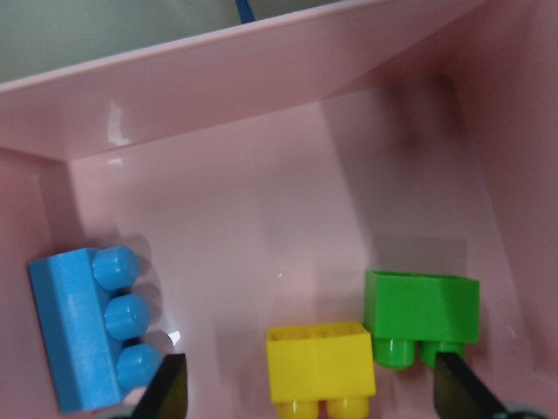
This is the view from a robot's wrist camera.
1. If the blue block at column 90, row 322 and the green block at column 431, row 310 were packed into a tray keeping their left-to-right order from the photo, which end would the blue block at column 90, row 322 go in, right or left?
left
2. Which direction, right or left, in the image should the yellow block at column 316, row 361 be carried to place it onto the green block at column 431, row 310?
right
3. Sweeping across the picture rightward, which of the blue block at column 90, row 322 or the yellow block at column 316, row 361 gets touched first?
the blue block
